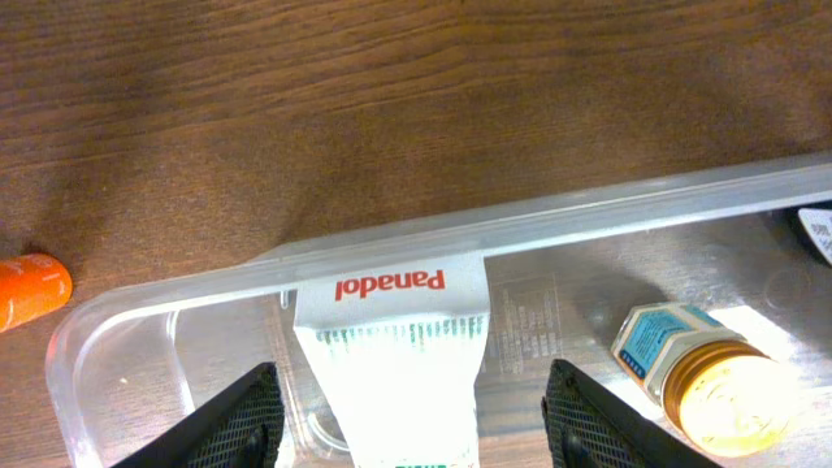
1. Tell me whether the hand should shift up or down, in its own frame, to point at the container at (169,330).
Down.
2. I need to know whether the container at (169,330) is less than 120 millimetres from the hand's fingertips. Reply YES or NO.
NO.
